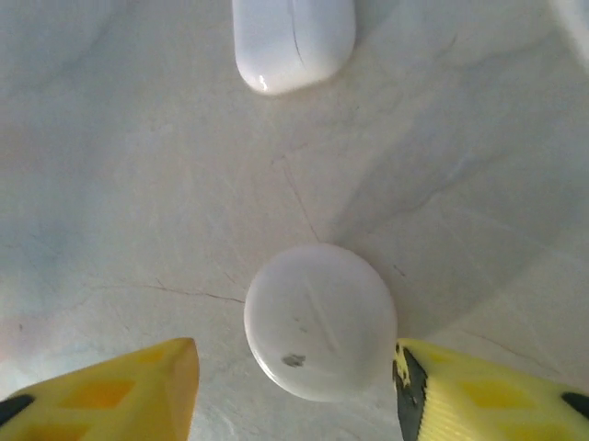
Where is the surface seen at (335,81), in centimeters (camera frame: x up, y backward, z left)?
(5.0, -12.7, -1.6)

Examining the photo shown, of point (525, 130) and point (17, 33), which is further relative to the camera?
point (17, 33)

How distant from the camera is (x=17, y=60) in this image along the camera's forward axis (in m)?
0.27

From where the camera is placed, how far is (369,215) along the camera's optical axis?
0.395ft

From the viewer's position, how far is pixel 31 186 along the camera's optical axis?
259 mm

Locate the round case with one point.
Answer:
(321, 322)

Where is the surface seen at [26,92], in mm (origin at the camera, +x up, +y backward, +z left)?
(95, -264, 194)

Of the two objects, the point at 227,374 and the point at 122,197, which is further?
the point at 122,197

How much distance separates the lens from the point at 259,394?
14.6cm

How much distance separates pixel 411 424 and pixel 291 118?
10.5 centimetres

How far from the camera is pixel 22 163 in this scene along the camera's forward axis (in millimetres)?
268

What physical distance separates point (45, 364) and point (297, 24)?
0.27 meters

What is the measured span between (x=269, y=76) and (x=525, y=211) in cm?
8.8

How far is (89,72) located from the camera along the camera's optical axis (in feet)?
0.71

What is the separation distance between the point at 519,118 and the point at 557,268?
0.135ft

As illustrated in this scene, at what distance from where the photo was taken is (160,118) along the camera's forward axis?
0.18 m

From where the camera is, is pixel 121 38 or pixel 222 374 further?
pixel 121 38

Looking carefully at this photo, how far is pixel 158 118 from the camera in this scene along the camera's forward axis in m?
0.18
